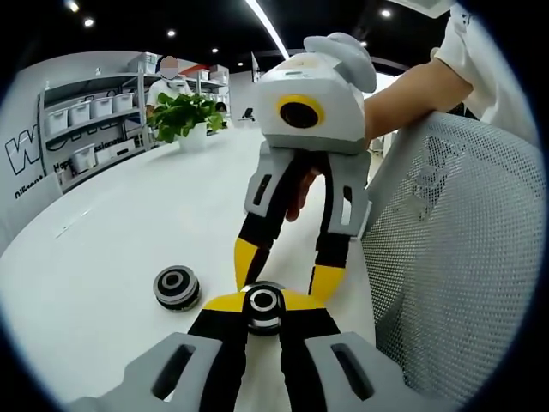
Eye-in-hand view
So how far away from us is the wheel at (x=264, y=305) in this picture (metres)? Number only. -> 0.116
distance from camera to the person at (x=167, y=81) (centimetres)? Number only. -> 113.8
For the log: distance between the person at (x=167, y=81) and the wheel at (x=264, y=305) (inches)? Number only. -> 73.0
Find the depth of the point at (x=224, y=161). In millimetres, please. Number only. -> 529
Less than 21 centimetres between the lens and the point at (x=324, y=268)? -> yes
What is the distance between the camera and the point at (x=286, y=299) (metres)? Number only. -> 0.095
